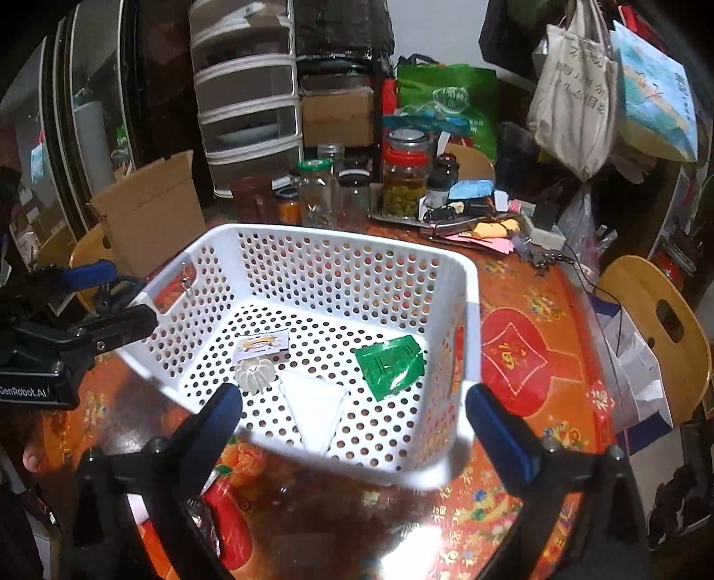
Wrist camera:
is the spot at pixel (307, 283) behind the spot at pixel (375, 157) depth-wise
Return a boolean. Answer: False
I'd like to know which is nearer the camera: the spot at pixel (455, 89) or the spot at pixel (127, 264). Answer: spot at pixel (127, 264)
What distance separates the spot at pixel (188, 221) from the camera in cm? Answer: 48.9
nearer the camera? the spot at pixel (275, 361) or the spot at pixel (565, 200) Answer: spot at pixel (275, 361)
